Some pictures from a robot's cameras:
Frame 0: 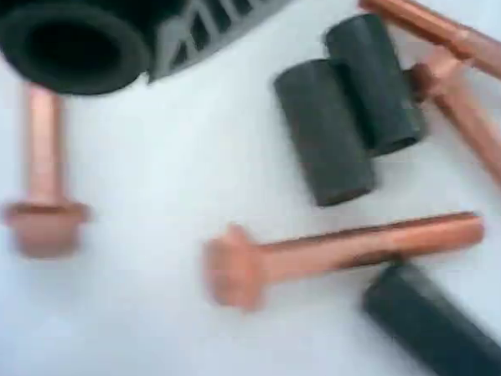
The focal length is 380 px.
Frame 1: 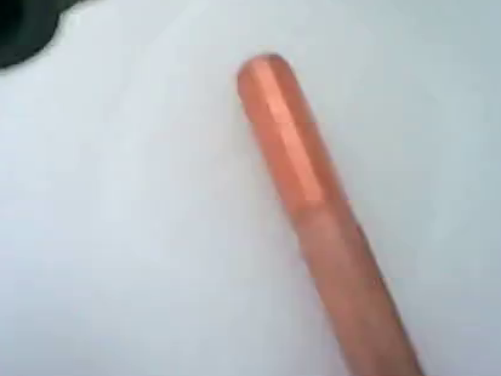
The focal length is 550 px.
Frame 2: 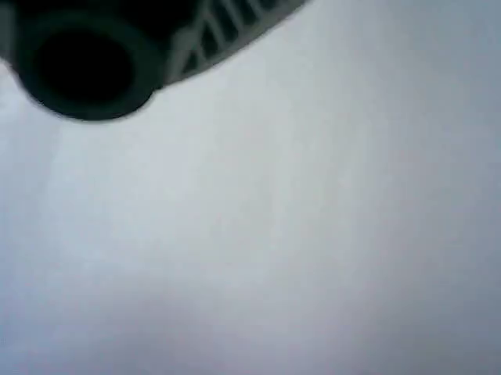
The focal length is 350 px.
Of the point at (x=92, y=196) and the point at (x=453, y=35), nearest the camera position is the point at (x=453, y=35).
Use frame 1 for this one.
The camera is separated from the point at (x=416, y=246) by 221 mm.
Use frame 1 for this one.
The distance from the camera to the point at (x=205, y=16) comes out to 183 mm.
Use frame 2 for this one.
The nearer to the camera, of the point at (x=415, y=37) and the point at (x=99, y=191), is the point at (x=415, y=37).
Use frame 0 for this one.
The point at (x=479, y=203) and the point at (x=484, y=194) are 6 mm apart.
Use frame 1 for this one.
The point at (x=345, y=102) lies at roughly 196 mm from the camera.
